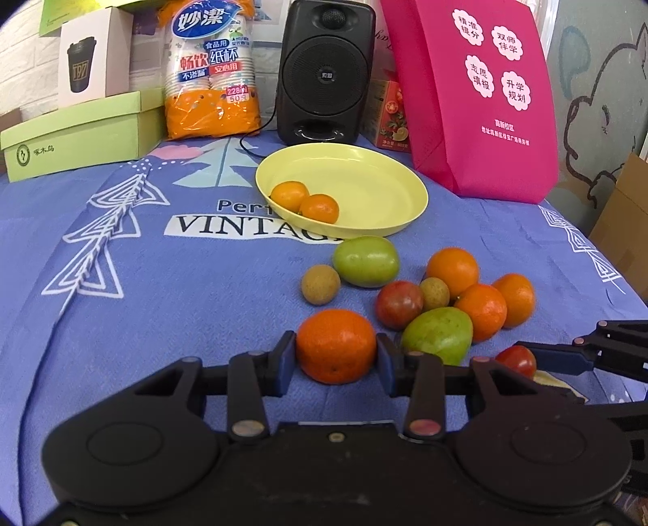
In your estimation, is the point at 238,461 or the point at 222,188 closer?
the point at 238,461

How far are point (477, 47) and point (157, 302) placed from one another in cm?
55.8

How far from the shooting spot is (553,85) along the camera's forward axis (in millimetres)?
540

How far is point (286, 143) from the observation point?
435mm

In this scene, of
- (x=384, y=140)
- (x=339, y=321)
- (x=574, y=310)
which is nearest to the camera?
(x=339, y=321)

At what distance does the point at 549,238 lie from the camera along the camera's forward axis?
0.36 metres

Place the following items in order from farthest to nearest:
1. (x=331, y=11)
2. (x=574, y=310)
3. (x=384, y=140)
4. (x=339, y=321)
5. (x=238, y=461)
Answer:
(x=384, y=140), (x=331, y=11), (x=574, y=310), (x=339, y=321), (x=238, y=461)

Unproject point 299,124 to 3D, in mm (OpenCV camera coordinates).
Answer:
(-51, -215, 417)

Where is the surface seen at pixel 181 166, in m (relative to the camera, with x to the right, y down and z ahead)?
(-0.195, -0.129, 0.337)

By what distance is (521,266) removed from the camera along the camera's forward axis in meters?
0.29

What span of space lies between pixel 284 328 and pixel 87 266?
172 mm

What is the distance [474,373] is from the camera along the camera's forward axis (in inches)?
3.25

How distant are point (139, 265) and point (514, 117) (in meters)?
0.56

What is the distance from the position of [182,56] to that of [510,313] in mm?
521

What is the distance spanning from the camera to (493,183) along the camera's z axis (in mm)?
400

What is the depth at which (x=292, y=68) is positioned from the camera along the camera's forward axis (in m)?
0.36

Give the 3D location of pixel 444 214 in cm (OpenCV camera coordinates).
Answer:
(13.1, -6.3, 33.8)

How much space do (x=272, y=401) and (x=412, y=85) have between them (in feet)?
1.42

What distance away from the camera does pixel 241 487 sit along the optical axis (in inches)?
1.69

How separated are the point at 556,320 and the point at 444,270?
14.2 centimetres

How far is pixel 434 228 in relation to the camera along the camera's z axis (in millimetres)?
314

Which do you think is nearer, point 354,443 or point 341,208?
point 354,443

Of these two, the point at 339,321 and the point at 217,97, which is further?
the point at 217,97
